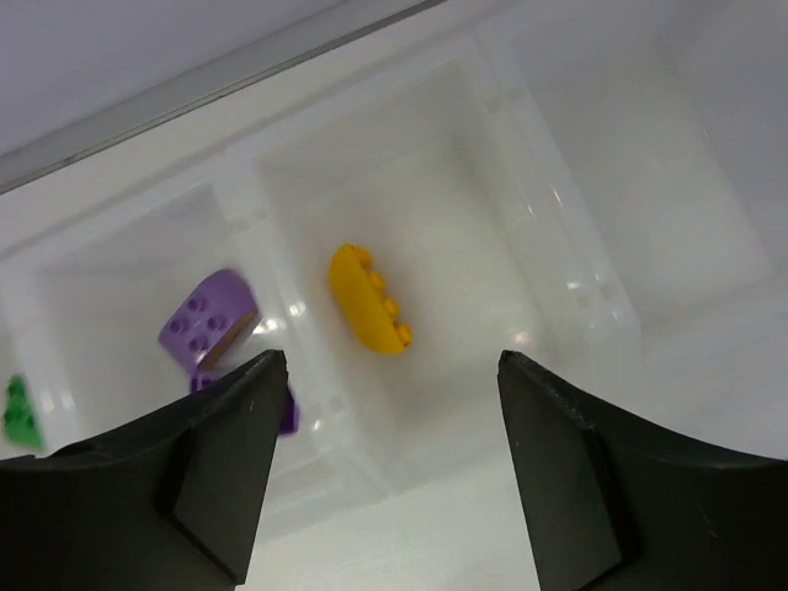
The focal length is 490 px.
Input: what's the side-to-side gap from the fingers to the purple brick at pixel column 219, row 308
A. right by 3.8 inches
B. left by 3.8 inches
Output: B
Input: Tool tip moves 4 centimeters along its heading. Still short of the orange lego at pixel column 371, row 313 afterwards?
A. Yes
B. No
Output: A
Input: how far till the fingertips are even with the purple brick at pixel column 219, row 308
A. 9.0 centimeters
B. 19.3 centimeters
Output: A
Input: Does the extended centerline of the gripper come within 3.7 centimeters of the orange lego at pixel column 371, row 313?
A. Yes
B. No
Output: B
